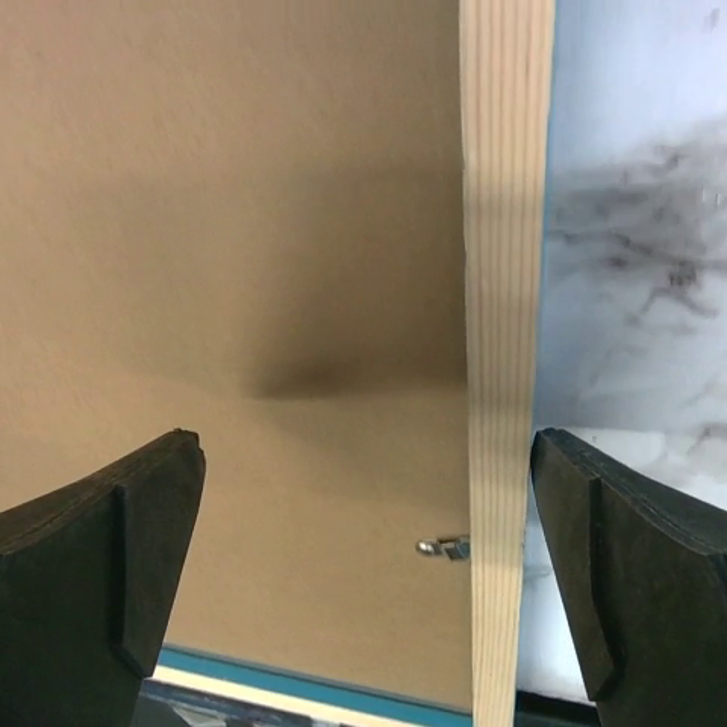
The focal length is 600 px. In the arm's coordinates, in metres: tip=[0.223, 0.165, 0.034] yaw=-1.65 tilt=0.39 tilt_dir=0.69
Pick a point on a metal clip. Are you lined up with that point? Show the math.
Metal clip: pixel (455, 549)
Going straight down, the gripper lands at: (386, 401)
Error right in the image ≈ 0.022 m
Error up in the image ≈ -0.055 m
Image right, in the arm's axes = (cos(yaw), sin(yaw)) = (cos(-1.65), sin(-1.65)) = (-0.079, -0.997)
Image up, in the arm's axes = (-sin(yaw), cos(yaw)) = (0.997, -0.079)
Move = error right × image right + error up × image up = 0.022 × (-0.079, -0.997) + (-0.055) × (0.997, -0.079) = (-0.057, -0.018) m
Goal = tip + move = (0.223, 0.165) + (-0.057, -0.018) = (0.166, 0.147) m
Length of the move = √((-0.057)² + (-0.018)²) = 0.060 m
Lined up (within 0.02 m)? 0.060 ≥ 0.02, so no
